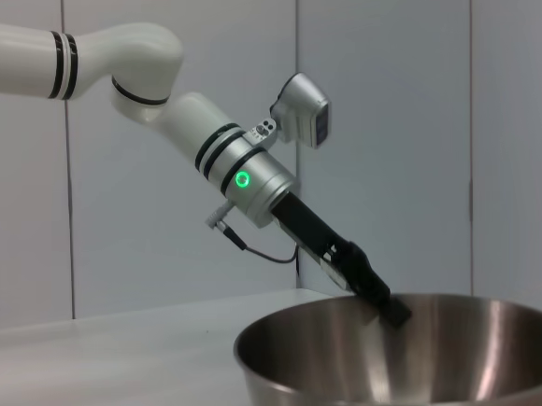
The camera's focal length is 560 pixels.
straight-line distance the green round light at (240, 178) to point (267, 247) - 49.4 cm.
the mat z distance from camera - Not in frame.
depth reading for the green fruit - No green fruit visible.
